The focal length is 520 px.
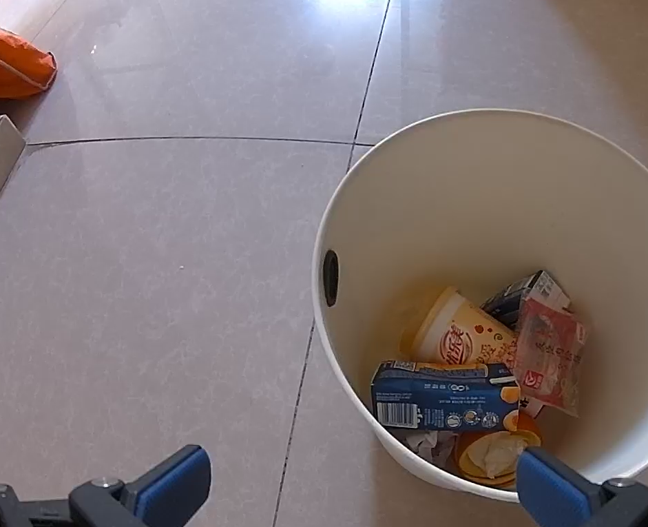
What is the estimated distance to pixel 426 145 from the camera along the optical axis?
0.330 meters

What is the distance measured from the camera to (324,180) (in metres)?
0.600

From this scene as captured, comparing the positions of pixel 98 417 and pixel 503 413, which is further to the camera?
pixel 98 417

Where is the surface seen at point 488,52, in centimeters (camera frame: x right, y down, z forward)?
(24.0, -32.7, 70.9)

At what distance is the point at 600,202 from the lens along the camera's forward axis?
328 millimetres

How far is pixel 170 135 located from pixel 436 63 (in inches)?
15.11

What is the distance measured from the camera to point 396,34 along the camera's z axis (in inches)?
28.97

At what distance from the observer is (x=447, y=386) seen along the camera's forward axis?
0.361 meters

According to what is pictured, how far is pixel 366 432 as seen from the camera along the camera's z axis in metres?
0.460

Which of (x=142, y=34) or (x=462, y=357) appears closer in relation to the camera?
(x=462, y=357)

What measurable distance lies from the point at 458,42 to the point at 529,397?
1.875ft

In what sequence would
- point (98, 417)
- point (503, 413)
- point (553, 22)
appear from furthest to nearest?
1. point (553, 22)
2. point (98, 417)
3. point (503, 413)

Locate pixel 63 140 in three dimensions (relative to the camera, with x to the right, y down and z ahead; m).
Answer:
(-0.393, -0.196, 0.694)

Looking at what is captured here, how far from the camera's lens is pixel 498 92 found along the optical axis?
2.178ft

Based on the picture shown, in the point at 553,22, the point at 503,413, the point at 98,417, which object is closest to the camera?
the point at 503,413

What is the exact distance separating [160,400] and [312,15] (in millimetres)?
626

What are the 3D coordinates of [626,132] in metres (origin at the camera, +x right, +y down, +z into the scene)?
(0.419, -0.200, 0.626)

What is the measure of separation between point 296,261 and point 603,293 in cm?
31.1

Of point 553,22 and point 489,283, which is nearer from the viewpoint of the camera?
point 489,283

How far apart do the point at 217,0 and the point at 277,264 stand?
22.41 inches

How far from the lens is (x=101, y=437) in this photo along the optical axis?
476 millimetres

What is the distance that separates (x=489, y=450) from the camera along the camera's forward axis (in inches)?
14.51

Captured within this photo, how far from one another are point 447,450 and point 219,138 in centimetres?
47.4
